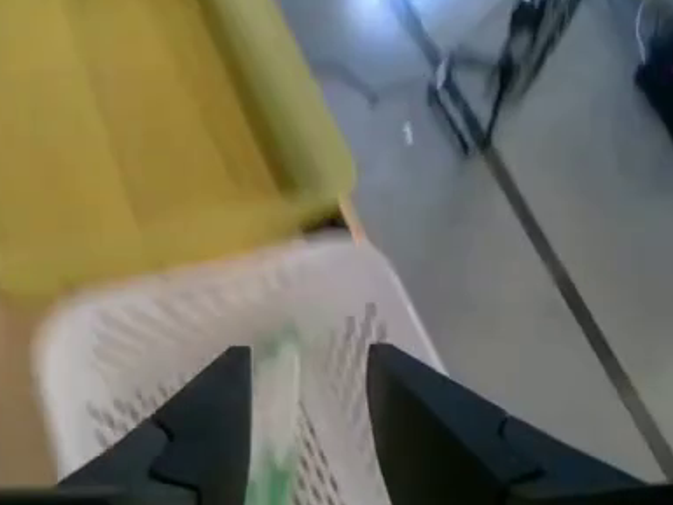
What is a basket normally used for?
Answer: It is used for holding and carrying things.
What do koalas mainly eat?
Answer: Koalas mainly eat eucalyptus leaves.
What is the true 3D distance from the surface at (460, 191) to the point located at (268, 451)? In feet, please.
Answer: roughly 5.1ft
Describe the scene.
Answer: A dark two-fingered gripper hovers over a white perforated basket, with a blurry green-and-white item between its fingers. A yellow container sits next to the basket. Beyond them is a grey floor with a dark line across it and some dark equipment near the top.
please estimate depth for the basket located at (201, 346)
In feet, please.
Answer: roughly 0.9ft
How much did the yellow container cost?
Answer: Can't tell from the photo.
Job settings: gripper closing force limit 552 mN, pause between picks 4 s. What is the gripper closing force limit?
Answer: The gripper closing force limit is 552 mN.
The surface at (460, 191) is how far from the camera? In feet, please.
Answer: roughly 5.7ft
